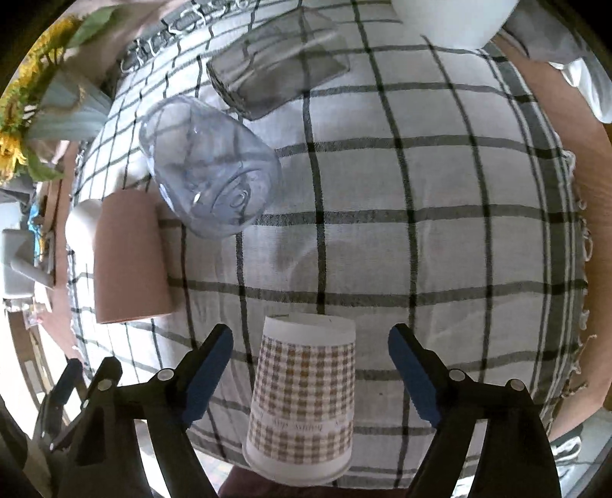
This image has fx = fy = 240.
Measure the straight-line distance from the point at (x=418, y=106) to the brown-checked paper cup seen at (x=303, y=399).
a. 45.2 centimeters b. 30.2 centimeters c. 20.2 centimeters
c
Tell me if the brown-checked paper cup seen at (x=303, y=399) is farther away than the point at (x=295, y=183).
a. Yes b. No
b
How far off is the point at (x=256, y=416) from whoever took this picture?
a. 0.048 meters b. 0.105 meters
b
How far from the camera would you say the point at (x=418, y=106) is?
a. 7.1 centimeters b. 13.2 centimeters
b
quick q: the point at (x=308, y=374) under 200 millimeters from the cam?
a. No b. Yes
b
